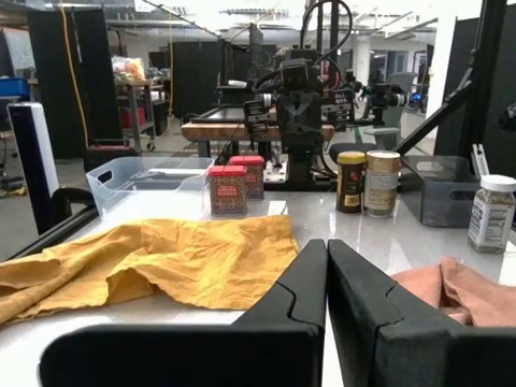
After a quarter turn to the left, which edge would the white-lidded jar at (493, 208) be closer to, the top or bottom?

top

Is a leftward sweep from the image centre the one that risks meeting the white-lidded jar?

no

